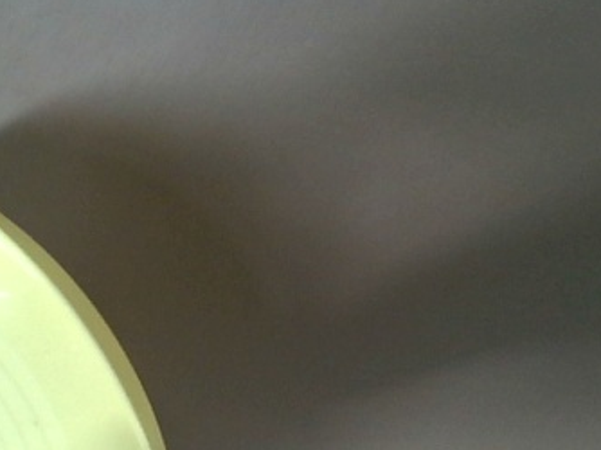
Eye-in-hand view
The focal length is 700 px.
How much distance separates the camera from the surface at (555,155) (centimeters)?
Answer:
24.1
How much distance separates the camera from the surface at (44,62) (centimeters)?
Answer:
24.2
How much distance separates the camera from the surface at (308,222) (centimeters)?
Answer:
25.1
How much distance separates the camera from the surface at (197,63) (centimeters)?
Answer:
23.9
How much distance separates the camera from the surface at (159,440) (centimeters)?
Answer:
15.0
